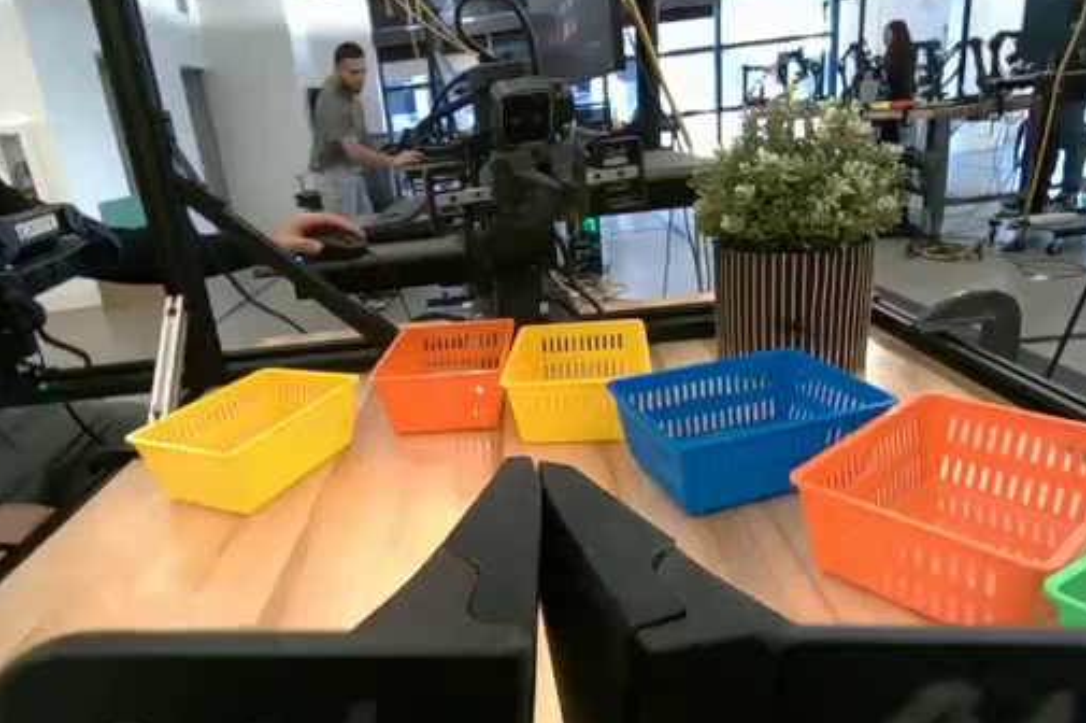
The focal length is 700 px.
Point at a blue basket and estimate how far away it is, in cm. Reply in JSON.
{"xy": [730, 394], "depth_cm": 53.3}
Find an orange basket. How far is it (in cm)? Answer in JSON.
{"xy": [968, 491], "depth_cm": 40.2}
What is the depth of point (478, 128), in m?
0.637
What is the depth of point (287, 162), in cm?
498.7
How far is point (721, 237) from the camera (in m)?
0.603
